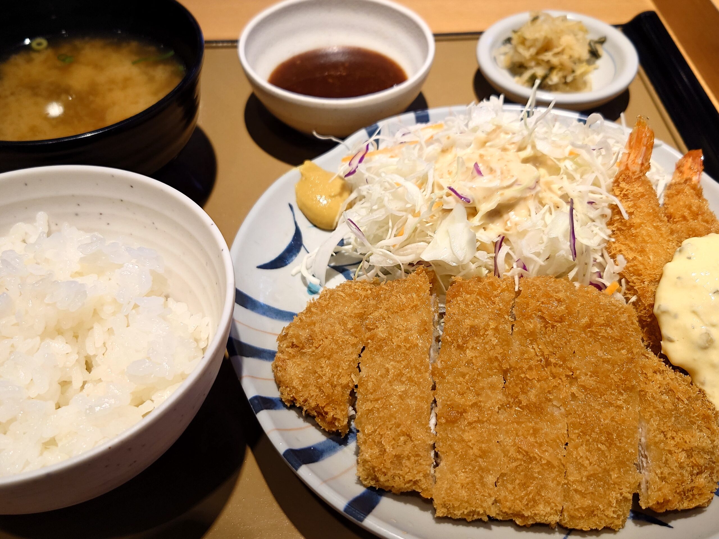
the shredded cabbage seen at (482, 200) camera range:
22.8 cm
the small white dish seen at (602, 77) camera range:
31.5 cm
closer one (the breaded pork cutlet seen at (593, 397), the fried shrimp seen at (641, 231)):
the breaded pork cutlet
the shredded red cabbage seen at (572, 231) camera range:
22.0 cm
